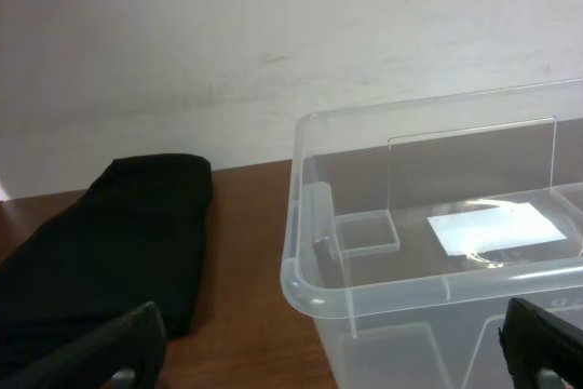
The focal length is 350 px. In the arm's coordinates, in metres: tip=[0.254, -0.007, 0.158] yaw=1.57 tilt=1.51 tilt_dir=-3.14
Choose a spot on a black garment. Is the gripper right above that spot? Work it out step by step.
Black garment: at (111, 257)
Spot straight below the gripper: below the image
Offset right in the image ≈ -0.242 m
Offset up in the image ≈ 0.209 m
Image right, in the arm's axes = (cos(yaw), sin(yaw)) = (cos(1.57), sin(1.57)) = (0.001, 1.000)
Image up, in the arm's axes = (-sin(yaw), cos(yaw)) = (-1.000, 0.001)
Move = offset right · image right + offset up · image up = -0.242 · (0.001, 1.000) + 0.209 · (-1.000, 0.001) = (-0.209, -0.242) m
New position = tip + move = (0.254, -0.007) + (-0.209, -0.242) = (0.045, -0.249) m
Distance to move = √((-0.209)² + (-0.242)²) = 0.320 m
Lined up (within 0.02 m)? 0.320 ≥ 0.02, so no
